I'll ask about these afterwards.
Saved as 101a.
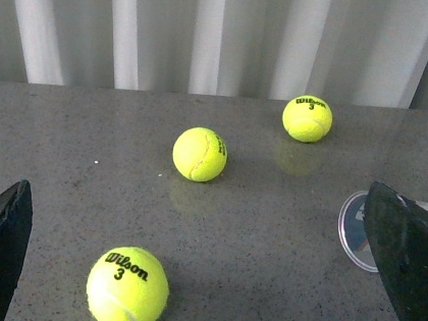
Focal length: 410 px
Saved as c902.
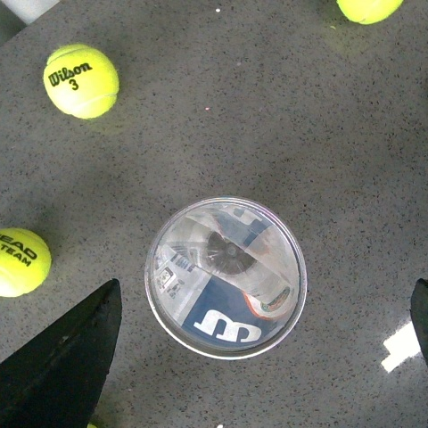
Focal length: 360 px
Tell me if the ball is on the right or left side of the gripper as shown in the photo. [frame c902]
left

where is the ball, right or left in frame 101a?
left

